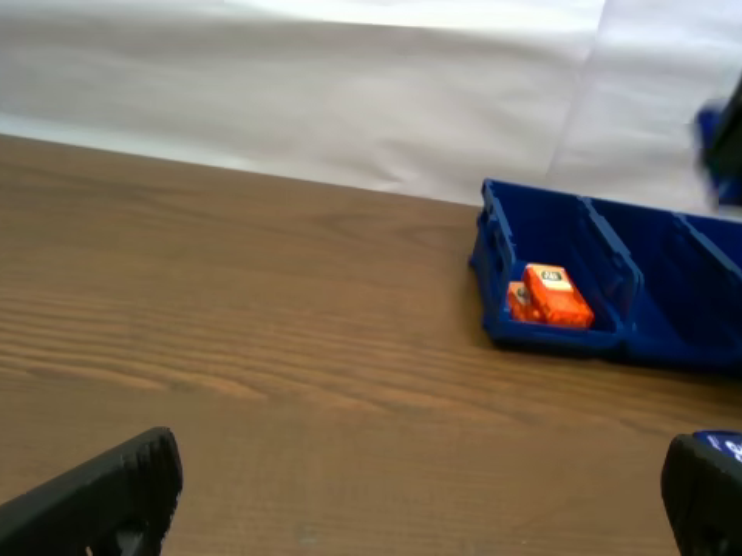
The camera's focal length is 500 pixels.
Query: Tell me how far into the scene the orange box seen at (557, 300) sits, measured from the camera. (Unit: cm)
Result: 38.3 centimeters.
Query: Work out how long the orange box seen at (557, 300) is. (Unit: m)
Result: 0.062 meters.
